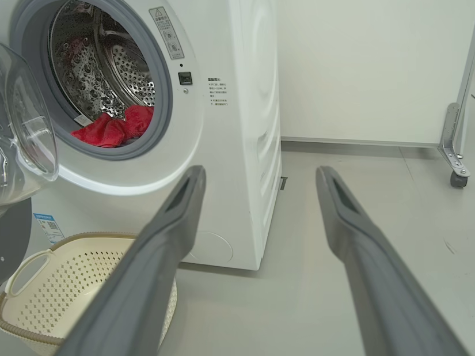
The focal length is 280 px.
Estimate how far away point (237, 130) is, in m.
0.478
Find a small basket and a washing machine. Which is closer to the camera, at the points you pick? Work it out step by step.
Small basket: at (38, 311), depth ≈ 53.8 cm
Washing machine: at (135, 19), depth ≈ 43.8 cm
Compare the depths: 43.8 < 53.8
Closer: washing machine
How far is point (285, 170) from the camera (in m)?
1.046
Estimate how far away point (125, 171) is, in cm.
58.8
